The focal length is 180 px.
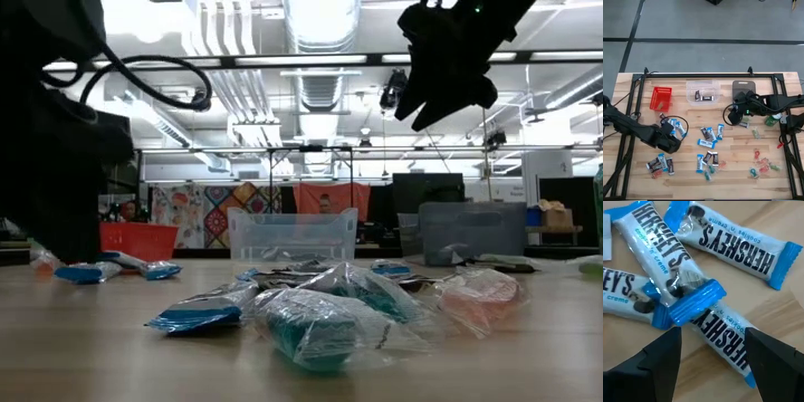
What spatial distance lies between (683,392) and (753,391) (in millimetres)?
49

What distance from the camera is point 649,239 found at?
0.11 m

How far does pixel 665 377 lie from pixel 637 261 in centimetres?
8.4

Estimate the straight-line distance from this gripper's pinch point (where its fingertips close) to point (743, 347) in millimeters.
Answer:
20

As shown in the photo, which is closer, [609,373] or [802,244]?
[609,373]

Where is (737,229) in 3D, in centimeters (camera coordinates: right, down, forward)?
(2.3, -4.9, 12.3)

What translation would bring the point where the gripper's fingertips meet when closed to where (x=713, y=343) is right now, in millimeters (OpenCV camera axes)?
(0, 6, 3)

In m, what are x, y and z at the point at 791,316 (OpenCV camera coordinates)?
(0.063, 0.011, 0.132)

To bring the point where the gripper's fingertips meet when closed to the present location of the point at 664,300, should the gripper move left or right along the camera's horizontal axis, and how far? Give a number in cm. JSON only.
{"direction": "left", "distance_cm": 2.9}

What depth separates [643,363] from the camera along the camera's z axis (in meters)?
0.06

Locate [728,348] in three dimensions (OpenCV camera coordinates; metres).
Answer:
(0.015, 0.029, 0.112)

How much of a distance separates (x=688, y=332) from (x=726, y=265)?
54 millimetres

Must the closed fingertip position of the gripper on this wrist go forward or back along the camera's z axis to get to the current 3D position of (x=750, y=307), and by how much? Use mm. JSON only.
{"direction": "forward", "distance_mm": 20}

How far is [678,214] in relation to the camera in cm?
12.1

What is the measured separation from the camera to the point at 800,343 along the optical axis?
0.431 feet

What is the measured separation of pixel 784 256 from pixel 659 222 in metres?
0.09

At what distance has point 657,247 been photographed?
108mm

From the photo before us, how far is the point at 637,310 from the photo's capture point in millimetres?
113

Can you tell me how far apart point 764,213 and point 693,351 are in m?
0.11

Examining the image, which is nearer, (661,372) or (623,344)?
(661,372)

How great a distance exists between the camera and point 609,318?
0.12 m

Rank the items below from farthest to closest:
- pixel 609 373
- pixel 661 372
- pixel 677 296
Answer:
pixel 677 296, pixel 661 372, pixel 609 373

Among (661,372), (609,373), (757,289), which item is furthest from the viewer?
(757,289)

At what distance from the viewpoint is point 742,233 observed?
0.403 feet

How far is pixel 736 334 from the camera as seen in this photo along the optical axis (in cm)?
11.2
